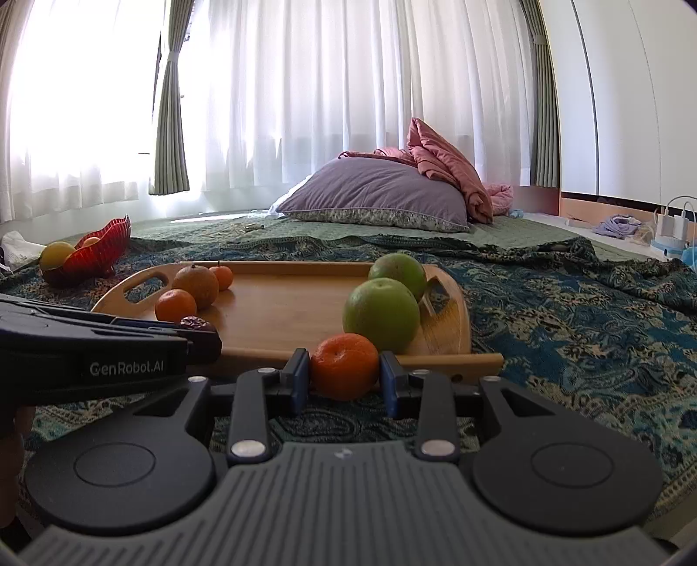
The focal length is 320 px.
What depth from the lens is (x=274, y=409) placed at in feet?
0.305

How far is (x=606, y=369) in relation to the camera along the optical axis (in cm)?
18.6

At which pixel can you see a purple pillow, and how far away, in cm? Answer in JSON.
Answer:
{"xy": [375, 196], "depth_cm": 102.7}

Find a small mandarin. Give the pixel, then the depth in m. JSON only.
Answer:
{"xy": [344, 365], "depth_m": 0.131}

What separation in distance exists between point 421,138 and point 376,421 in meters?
1.249

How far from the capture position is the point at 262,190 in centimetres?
178.7

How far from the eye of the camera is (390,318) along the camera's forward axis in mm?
216

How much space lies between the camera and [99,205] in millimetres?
1248

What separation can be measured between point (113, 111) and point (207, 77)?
0.608 m

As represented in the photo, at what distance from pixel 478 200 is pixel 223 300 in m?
0.936

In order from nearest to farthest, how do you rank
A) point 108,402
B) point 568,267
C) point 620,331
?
point 108,402, point 620,331, point 568,267

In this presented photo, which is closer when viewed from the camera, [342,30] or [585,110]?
[585,110]

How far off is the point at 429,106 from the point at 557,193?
0.885m

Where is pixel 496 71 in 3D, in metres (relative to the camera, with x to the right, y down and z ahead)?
(0.881, -1.189, 1.452)

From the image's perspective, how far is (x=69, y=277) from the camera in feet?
1.335

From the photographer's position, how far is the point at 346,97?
5.165 ft

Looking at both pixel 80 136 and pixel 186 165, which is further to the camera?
pixel 186 165

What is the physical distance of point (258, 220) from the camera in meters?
1.256

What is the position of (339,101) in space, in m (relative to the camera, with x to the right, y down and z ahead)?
(-0.025, -0.962, 1.596)

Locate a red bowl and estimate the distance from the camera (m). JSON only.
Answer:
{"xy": [102, 252], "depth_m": 0.439}
